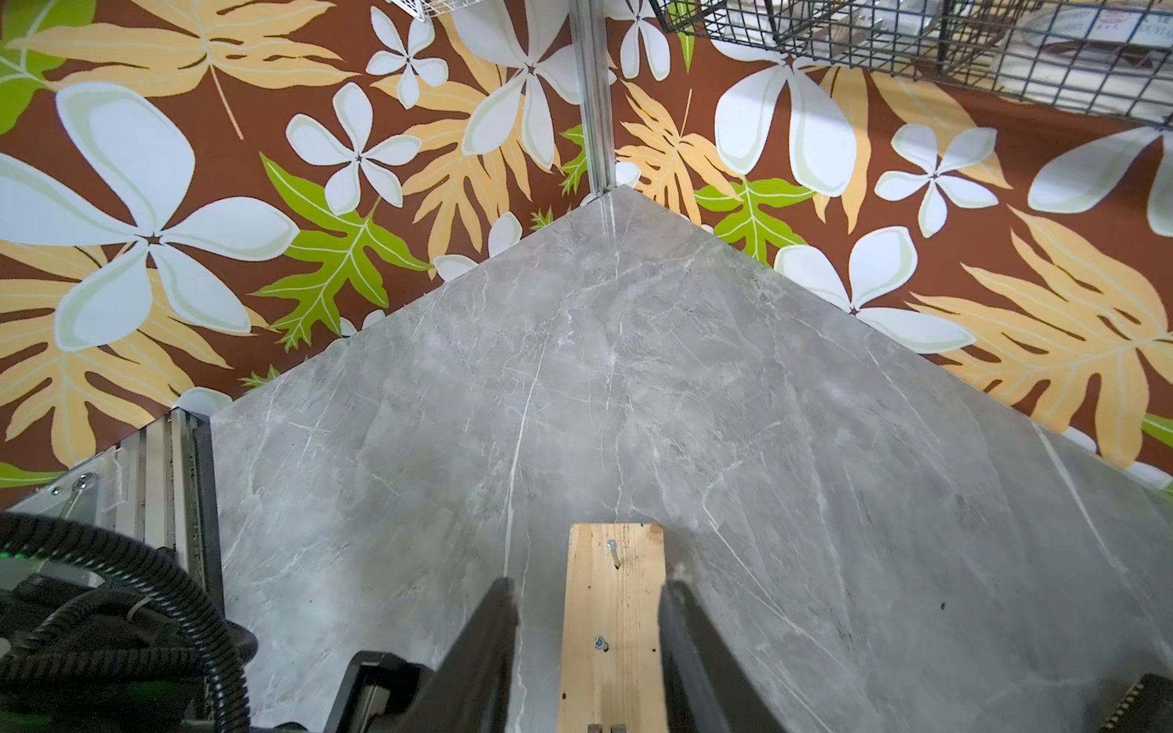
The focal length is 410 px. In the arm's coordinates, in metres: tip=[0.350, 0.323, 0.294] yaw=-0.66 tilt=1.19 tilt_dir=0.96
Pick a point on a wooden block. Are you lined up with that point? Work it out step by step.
Wooden block: pixel (613, 683)
Going straight down, the gripper lands at: (633, 702)
Gap right in the image ≈ -0.014 m
Gap up in the image ≈ 0.010 m
Image right, in the arm's axes = (cos(yaw), sin(yaw)) = (cos(-0.66), sin(-0.66)) = (0.790, -0.613)
Image up, in the arm's axes = (-sin(yaw), cos(yaw)) = (0.613, 0.790)
Move = gap right * image right + gap up * image up = -0.014 * (0.790, -0.613) + 0.010 * (0.613, 0.790) = (-0.005, 0.016) m
New position = tip + move = (0.350, 0.323) + (-0.005, 0.016) = (0.345, 0.339) m
Distance to move = sqrt((-0.005)^2 + 0.016^2) = 0.017 m
Lined up (within 0.02 m)? 0.017 < 0.02, so yes
